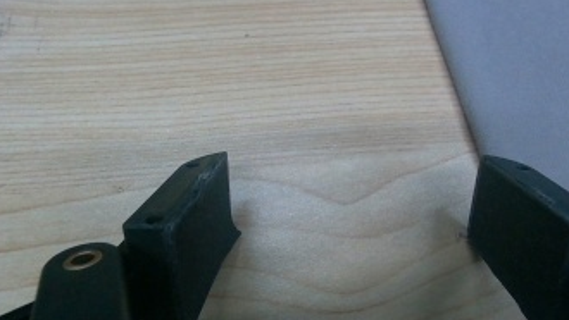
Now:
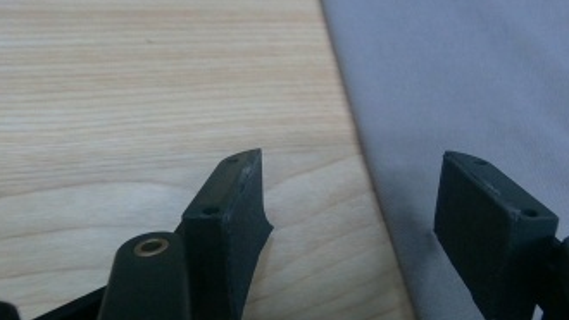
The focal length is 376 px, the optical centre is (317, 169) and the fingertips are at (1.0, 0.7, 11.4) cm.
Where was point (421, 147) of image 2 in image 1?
[542, 143]
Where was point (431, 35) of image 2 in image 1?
[546, 20]
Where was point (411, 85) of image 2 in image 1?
[525, 76]
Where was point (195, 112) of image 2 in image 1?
[297, 107]
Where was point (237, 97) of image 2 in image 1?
[339, 91]
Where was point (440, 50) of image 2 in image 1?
[557, 37]
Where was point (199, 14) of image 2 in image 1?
[294, 6]
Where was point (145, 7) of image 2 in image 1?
[241, 1]
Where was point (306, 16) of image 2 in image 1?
[405, 4]
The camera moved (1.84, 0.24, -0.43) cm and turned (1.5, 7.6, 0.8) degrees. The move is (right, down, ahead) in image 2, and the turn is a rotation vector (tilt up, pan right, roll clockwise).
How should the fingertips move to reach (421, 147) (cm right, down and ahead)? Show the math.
Match in image 1: (542, 143)
Lens distortion: small
Corrected for the turn = (542, 143) rotated by (-1.5, -7.6, -0.8) degrees = (478, 152)
Disparity in x = 478 − 421 = 57 px
Pixels from centre = 478 − 317 = 161 px
Depth = (focal length × move right − pixels from centre × move ahead) ÷ disparity = (376 × 1.84 − 161 × (-0.43)) ÷ 57 = (691.84 − (-69.23)) ÷ 57 = 761.07 ÷ 57 = 13.4 cm
Right of the camera = (x − centre x) × depth ÷ focal length = (421 − 317) × 13.4 ÷ 376 = 3.7 cm
Down from the camera = (y − centre y) × depth ÷ focal length = (147 − 169) × 13.4 ÷ 376 = -0.8 cm
From the fingertips = (right, down, depth) − fingertips = (3.7, -0.8, 13.4) − (1.0, 0.7, 11.4) = (2.7, -1.5, 2.0) cm
Is that point where the fingertips would close? no
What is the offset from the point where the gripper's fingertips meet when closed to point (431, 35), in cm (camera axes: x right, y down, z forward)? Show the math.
Match in image 1: (546, 20)
Lens distortion: small
Corrected for the turn = (546, 20) rotated by (-1.5, -7.6, -0.8) degrees = (479, 38)
Disparity in x = 479 − 431 = 48 px
Pixels from centre = 479 − 317 = 162 px
Depth = (focal length × move right − pixels from centre × move ahead) ÷ disparity = (376 × 1.84 − 162 × (-0.43)) ÷ 48 = (691.84 − (-69.66)) ÷ 48 = 761.5 ÷ 48 = 15.9 cm
Right of the camera = (x − centre x) × depth ÷ focal length = (431 − 317) × 15.9 ÷ 376 = 4.8 cm
Down from the camera = (y − centre y) × depth ÷ focal length = (35 − 169) × 15.9 ÷ 376 = -5.7 cm
From the fingertips = (right, down, depth) − fingertips = (4.8, -5.7, 15.9) − (1.0, 0.7, 11.4) = (3.8, -6.4, 4.5) cm
Is that point where the fingertips would close? no
